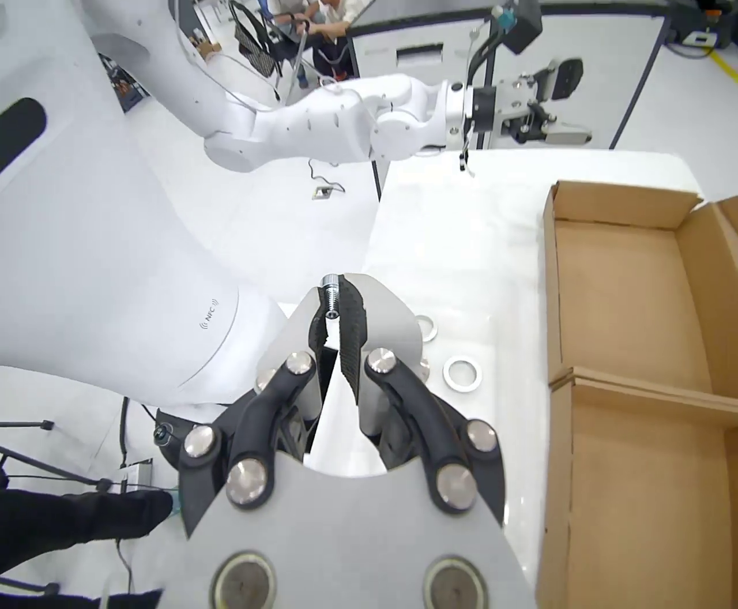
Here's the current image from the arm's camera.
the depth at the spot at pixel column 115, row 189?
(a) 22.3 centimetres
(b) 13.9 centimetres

a

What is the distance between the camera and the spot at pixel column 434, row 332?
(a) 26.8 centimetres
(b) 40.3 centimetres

b

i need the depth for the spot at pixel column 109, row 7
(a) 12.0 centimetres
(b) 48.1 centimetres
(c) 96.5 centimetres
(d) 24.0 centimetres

d

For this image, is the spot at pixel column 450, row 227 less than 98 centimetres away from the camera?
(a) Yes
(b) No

a

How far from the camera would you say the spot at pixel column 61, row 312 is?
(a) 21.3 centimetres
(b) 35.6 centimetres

a

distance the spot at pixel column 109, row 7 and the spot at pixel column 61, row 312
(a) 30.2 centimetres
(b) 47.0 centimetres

a

